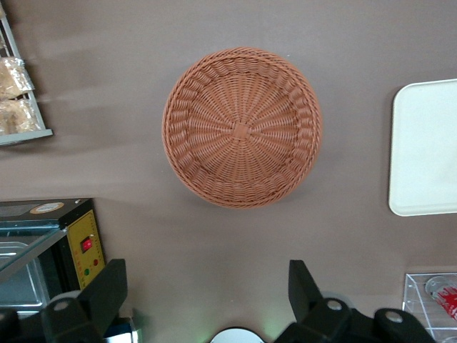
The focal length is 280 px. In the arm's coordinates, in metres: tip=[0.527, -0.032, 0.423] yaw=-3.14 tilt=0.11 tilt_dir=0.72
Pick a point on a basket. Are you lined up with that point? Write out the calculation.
Basket: at (241, 127)
Spot straight below the gripper: (240, 152)
Offset right in the picture ≈ 0.003 m
Offset up in the picture ≈ 0.051 m
Picture right, in the arm's axes = (cos(yaw), sin(yaw)) = (cos(-3.14), sin(-3.14)) = (-1.000, -0.002)
Picture up, in the arm's axes = (-sin(yaw), cos(yaw)) = (0.002, -1.000)
Move = offset right × picture right + offset up × picture up = 0.003 × (-1.000, -0.002) + 0.051 × (0.002, -1.000) = (-0.003, -0.051) m
Goal = tip + move = (0.527, -0.032) + (-0.003, -0.051) = (0.524, -0.083) m
Distance to move = √((-0.003)² + (-0.051)²) = 0.051 m
Lined up (within 0.02 m)? 0.051 ≥ 0.02, so no
